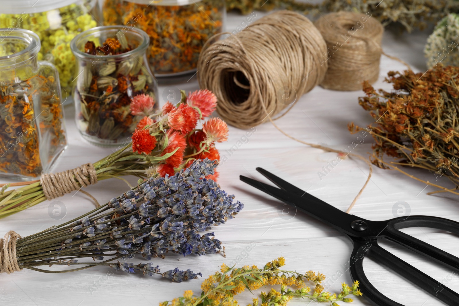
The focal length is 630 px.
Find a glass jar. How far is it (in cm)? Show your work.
Location: (110, 81)
Edge pixels: (104, 145), (115, 25)
Apparent size = √((115 - 104)² + (145 - 25)²) = 121 px
Real size ≈ 9.3 cm
Depth = focal length × real size / apparent size = 630 × 9.3 / 121 = 48.4 cm
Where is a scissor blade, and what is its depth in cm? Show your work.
Location: (309, 207)
Edge pixels: (239, 176), (363, 235)
Apparent size = √((363 - 239)² + (235 - 176)²) = 137 px
Real size ≈ 9.2 cm
Depth = focal length × real size / apparent size = 630 × 9.2 / 137 = 42.3 cm
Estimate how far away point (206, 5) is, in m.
0.553
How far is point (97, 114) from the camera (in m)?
0.482
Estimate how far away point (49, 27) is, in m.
0.506
